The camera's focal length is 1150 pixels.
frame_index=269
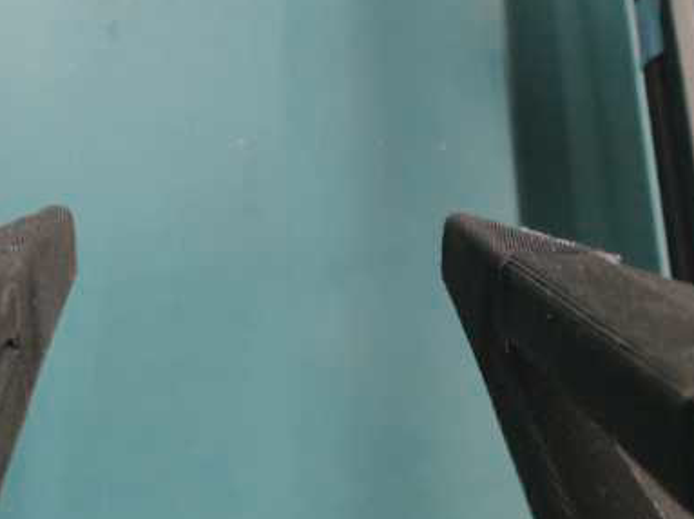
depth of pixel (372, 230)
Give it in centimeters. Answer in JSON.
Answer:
{"estimate_cm": 27.2}
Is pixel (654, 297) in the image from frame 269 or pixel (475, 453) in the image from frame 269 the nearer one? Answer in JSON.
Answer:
{"estimate": "pixel (654, 297) in the image from frame 269"}
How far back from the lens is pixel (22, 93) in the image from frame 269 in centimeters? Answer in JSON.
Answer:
{"estimate_cm": 27.1}
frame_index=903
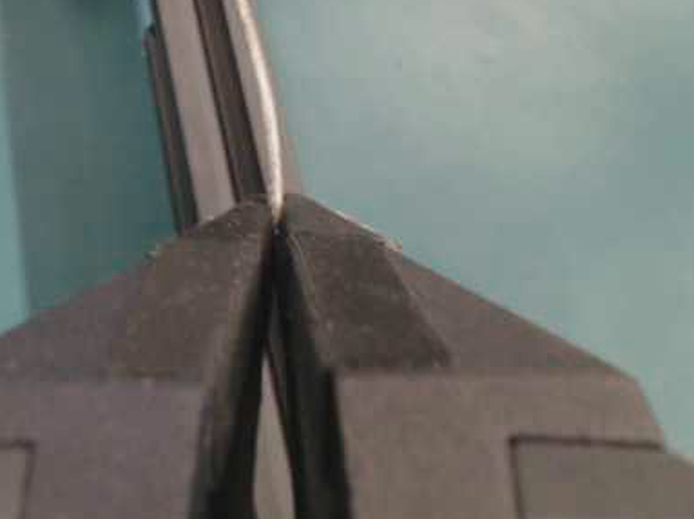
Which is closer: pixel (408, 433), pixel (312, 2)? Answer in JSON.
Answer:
{"estimate": "pixel (408, 433)"}
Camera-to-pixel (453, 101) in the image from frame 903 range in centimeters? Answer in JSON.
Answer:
{"estimate_cm": 26.6}
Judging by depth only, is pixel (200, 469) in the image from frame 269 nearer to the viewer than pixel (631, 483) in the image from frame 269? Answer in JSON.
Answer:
{"estimate": false}
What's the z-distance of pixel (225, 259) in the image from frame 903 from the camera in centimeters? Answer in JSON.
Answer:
{"estimate_cm": 10.3}
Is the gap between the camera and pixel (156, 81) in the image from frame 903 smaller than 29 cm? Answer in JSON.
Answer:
{"estimate": true}
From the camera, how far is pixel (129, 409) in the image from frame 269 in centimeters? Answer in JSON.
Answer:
{"estimate_cm": 24.7}
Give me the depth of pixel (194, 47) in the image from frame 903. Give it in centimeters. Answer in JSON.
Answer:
{"estimate_cm": 20.8}
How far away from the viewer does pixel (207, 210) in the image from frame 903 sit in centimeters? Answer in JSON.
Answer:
{"estimate_cm": 19.0}
